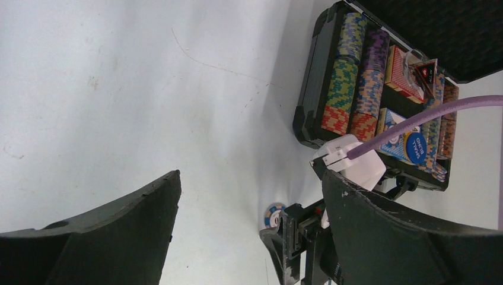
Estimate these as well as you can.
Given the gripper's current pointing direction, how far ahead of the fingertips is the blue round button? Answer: Approximately 0.175 metres.
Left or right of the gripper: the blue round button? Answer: Right.
